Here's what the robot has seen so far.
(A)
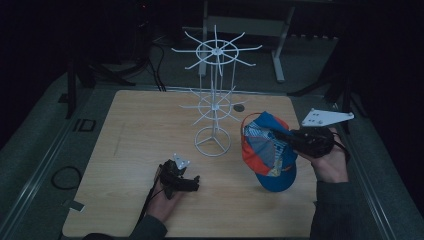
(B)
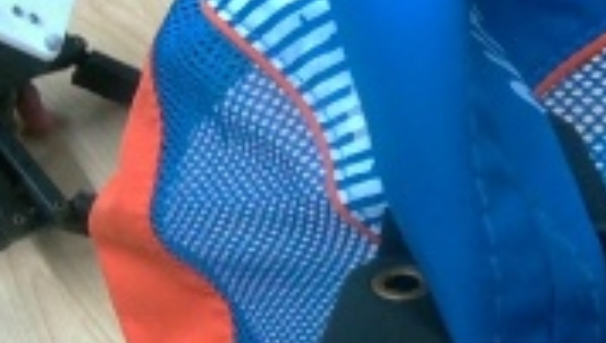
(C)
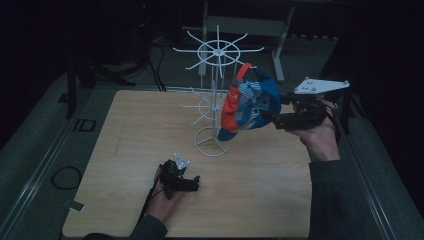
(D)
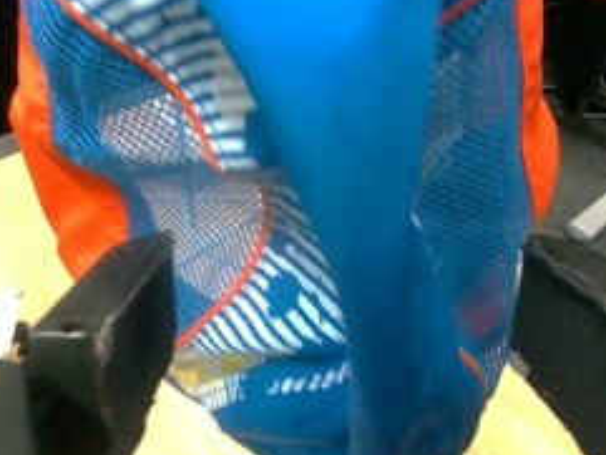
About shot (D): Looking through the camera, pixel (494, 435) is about 41.3cm away.
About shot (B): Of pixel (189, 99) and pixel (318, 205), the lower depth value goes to pixel (318, 205).
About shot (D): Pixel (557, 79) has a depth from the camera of 195.3cm.
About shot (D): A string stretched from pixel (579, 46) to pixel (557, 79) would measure 15.0cm.
